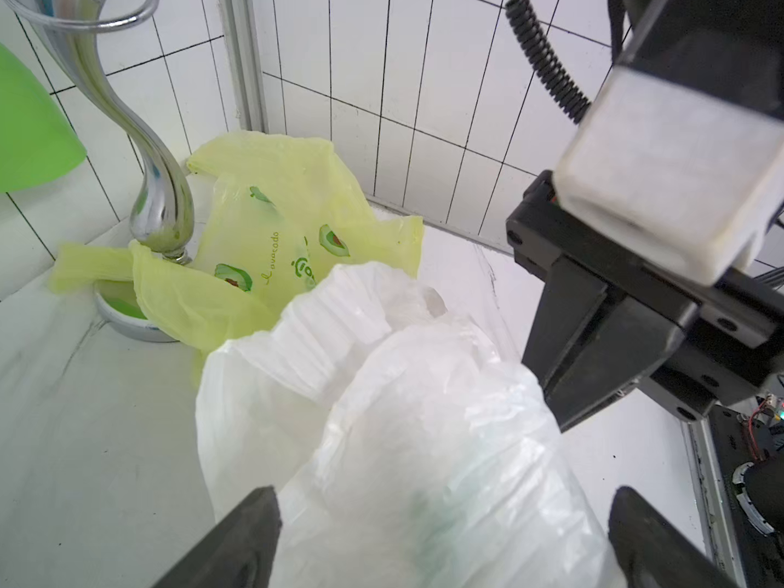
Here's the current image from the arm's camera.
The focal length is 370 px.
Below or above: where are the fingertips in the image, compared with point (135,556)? above
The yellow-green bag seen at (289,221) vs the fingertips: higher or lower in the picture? higher
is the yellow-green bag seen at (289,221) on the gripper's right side nope
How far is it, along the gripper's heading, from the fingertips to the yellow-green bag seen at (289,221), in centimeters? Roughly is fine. 28
